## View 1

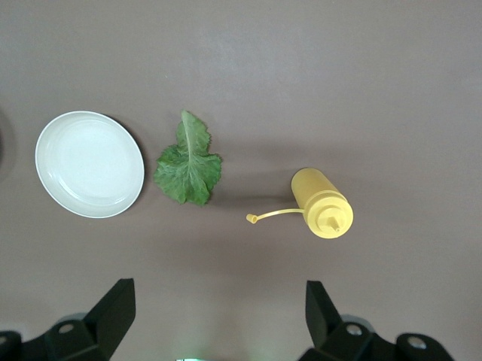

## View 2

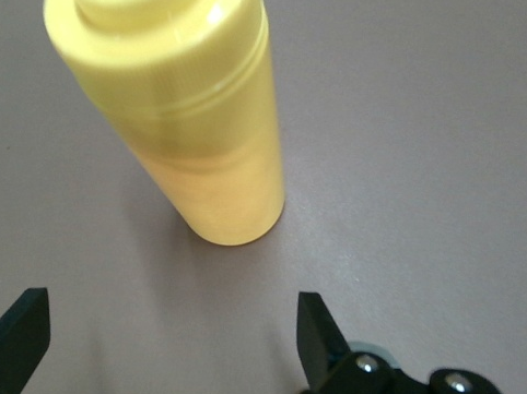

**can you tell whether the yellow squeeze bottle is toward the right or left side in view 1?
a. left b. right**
b

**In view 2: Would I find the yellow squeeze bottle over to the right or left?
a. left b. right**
a

